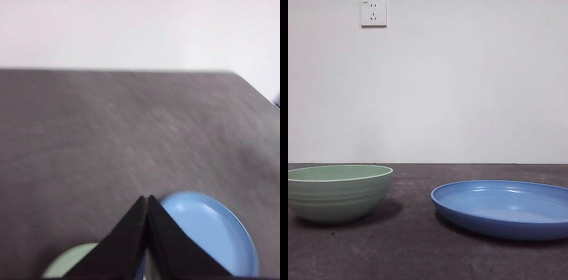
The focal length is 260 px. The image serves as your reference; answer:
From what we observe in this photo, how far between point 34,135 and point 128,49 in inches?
15.85

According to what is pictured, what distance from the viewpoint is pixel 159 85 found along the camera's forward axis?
0.857m

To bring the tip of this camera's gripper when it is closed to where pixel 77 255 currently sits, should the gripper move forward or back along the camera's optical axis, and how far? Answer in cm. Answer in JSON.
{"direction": "forward", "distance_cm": 23.8}

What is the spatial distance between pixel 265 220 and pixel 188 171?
198 millimetres

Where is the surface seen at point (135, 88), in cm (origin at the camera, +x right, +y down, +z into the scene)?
(-1.3, -15.5, 79.4)

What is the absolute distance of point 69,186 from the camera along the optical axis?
481mm

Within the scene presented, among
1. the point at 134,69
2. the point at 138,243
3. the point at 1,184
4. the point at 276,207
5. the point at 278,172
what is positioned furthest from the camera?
the point at 134,69

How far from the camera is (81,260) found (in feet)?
0.242

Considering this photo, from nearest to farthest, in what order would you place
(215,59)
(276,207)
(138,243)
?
1. (138,243)
2. (276,207)
3. (215,59)

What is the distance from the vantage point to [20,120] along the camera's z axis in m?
0.555

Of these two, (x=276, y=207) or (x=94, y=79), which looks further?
(x=94, y=79)

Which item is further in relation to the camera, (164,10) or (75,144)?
(164,10)

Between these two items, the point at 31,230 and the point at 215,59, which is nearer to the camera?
the point at 31,230

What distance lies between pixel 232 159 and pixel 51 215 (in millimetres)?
474

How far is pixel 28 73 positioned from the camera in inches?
26.64

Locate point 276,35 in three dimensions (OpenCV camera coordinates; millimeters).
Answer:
(559, -428, 1078)

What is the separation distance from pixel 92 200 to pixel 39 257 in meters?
0.124

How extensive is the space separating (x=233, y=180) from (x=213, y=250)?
219 millimetres

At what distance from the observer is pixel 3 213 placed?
412mm

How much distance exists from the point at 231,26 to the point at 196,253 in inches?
39.37

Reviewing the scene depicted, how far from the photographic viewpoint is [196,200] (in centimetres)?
53.0

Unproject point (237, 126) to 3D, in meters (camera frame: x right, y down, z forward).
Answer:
(0.307, -0.043, 0.830)

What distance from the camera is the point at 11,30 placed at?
60.0 centimetres

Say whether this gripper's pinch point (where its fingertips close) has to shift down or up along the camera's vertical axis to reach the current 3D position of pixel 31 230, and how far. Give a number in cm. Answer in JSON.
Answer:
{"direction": "down", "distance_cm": 10.6}

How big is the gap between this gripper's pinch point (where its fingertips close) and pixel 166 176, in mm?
457

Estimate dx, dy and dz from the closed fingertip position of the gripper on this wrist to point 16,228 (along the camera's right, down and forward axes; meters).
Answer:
(-0.188, 0.103, 0.278)

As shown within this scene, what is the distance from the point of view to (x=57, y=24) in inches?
25.05
